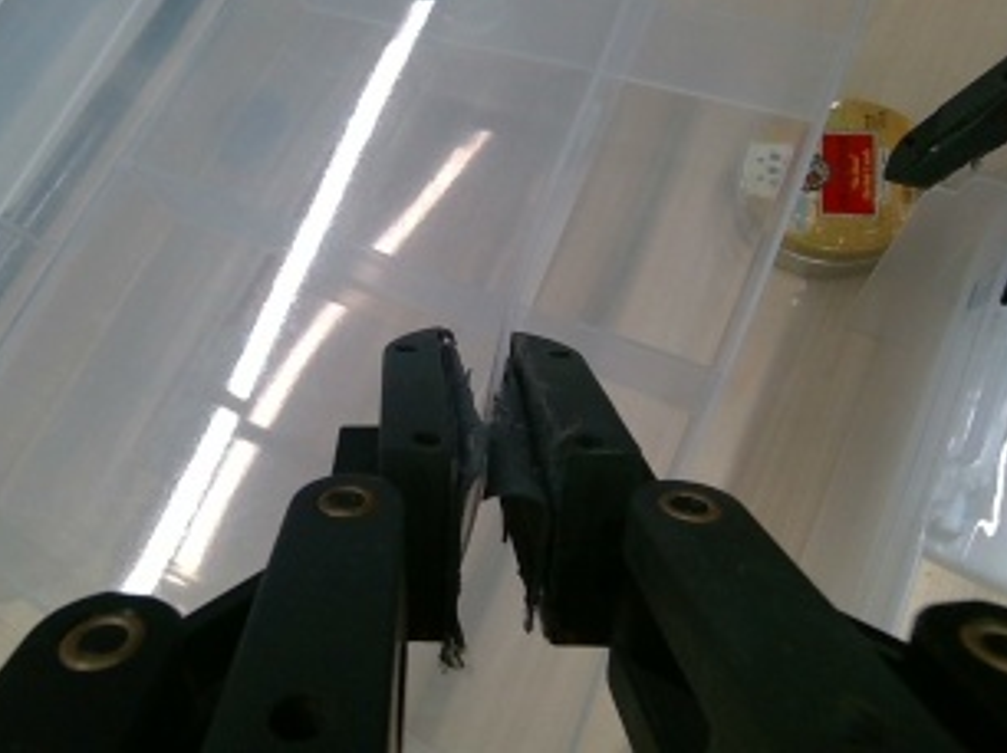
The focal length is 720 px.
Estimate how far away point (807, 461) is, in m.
0.266
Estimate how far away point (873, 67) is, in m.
0.319
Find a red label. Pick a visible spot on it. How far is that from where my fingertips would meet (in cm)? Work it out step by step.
Where the fingertips would meet: at (479, 406), depth ≈ 11.4 cm
Red label: at (847, 149), depth ≈ 28.1 cm
Forward = object depth − fingertip depth = 28.1 − 11.4 = 16.7 cm
Right of the fingertips ≈ 16.0 cm
Down from the fingertips ≈ -9.0 cm
Straight-line distance = √(forward² + right² + down²) = √(16.7² + 16.0² + (-9.0)²) = 24.8 cm
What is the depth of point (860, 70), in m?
0.320
